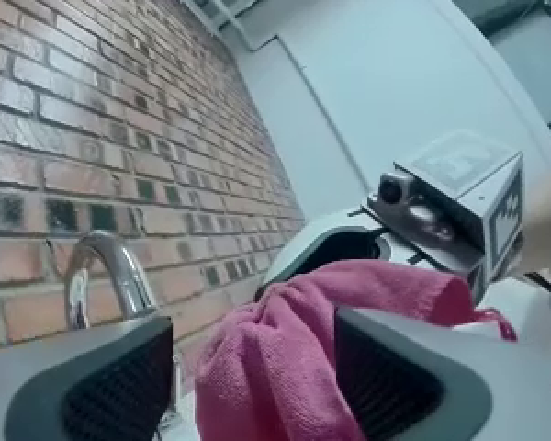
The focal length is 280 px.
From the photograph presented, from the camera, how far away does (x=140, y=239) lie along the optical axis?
17.06 inches

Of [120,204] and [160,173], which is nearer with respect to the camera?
[120,204]

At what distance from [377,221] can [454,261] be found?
63 millimetres

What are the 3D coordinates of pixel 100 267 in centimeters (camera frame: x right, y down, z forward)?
(-24.0, 7.1, 34.2)

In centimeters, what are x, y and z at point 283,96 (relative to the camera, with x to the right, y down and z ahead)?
(6.1, -77.8, 163.0)

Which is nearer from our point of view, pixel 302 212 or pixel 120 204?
pixel 120 204

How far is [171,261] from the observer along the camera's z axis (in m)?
0.483

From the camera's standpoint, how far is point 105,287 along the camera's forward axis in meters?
0.339

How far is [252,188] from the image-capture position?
1014 mm

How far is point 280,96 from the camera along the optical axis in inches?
64.50

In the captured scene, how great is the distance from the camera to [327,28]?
1.524 metres

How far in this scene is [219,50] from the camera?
1475mm

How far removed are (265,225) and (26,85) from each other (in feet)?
2.614

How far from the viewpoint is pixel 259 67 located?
1.696 metres

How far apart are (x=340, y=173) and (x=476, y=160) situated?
1.380m

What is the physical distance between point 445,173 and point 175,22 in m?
1.278

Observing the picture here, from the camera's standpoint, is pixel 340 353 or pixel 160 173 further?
pixel 160 173

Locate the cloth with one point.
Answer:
(276, 432)
